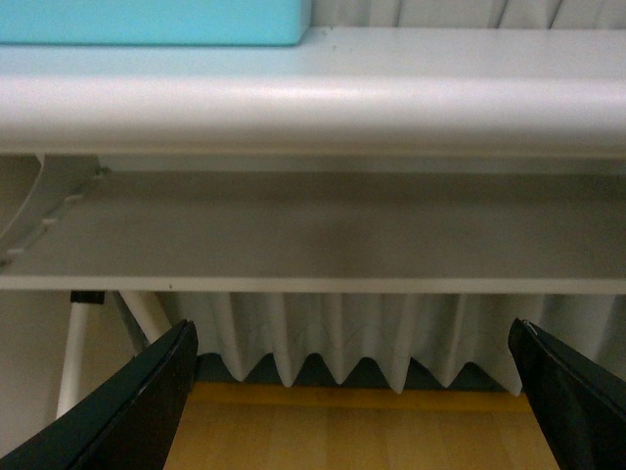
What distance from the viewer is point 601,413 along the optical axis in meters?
0.072

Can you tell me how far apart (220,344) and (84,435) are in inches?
31.03

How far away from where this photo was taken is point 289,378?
824 millimetres

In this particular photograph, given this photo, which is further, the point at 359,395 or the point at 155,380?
the point at 359,395

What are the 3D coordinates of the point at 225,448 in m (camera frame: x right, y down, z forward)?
(-0.171, 0.408, 0.761)

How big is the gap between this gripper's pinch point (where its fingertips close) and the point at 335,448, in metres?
0.766

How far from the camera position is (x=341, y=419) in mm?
802

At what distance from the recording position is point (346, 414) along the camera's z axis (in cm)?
80.7

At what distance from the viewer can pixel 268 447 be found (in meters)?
0.764

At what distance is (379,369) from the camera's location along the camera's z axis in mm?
866

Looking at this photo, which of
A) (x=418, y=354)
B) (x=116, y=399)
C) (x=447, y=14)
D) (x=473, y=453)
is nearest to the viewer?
(x=116, y=399)

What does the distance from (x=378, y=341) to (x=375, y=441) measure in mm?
197

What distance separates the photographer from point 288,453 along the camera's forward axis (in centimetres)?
75.6

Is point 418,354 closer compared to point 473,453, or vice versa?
point 473,453

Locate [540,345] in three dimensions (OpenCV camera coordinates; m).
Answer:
(0.052, 0.024, 0.088)

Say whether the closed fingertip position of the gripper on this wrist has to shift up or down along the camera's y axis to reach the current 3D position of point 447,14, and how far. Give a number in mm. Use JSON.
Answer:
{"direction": "up", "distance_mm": 309}

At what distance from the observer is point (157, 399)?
80mm

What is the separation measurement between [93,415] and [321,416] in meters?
0.813

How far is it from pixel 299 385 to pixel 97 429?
83.4 cm

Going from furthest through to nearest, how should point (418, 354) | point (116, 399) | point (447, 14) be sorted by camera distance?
point (418, 354)
point (447, 14)
point (116, 399)

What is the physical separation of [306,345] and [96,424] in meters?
0.788

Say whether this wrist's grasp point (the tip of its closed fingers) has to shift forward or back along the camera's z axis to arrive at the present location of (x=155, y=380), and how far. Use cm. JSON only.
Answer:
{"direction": "back", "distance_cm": 2.4}

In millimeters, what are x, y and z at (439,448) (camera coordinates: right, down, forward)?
(248, 405, 755)

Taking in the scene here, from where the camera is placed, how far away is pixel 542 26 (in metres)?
0.490

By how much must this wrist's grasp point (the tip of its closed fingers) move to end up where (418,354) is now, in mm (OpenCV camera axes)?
(223, 230, 756)

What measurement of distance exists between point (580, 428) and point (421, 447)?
0.790 metres

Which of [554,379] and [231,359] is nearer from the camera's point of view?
[554,379]
